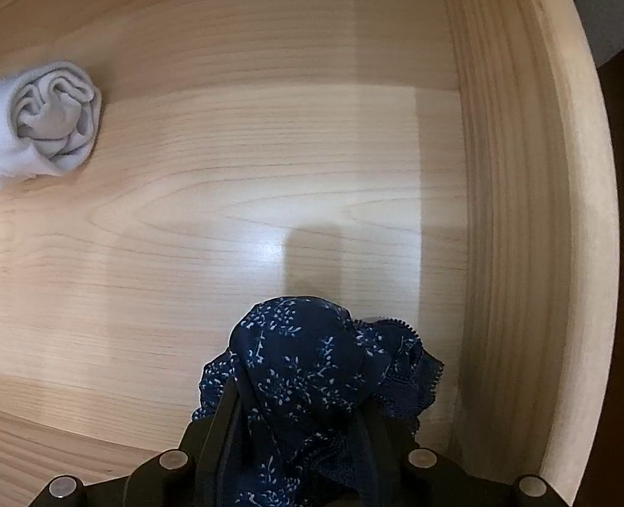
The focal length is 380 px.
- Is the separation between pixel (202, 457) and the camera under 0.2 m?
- yes
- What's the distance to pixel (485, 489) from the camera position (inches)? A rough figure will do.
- roughly 3 in
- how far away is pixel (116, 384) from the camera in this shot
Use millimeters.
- roughly 158 mm
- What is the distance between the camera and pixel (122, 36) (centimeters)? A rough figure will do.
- roughly 16 cm
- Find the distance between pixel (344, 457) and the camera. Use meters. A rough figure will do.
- roughly 0.10 m
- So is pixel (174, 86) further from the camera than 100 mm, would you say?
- yes
